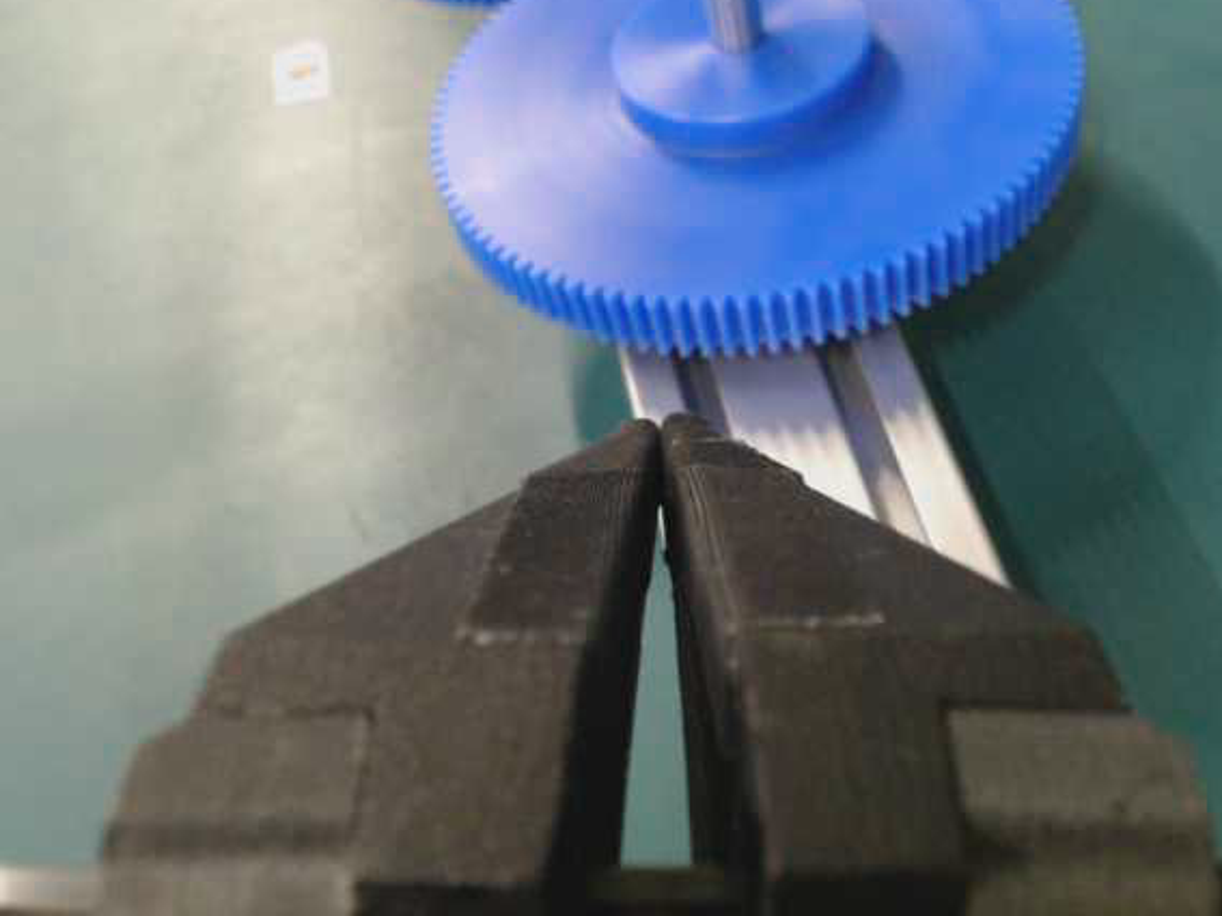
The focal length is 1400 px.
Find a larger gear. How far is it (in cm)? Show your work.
Position in the image: (673, 195)
Opposite edges: (440, 188), (1081, 66)
Size in pixels = √((1081 - 440)² + (188 - 66)²) = 653 px
Actual size ≈ 14.5 cm
Depth = focal length · actual size / size in pixels = 1400 · 14.5 / 653 = 31.1 cm
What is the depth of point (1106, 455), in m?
0.30
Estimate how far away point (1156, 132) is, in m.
0.36
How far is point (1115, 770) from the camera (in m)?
0.07
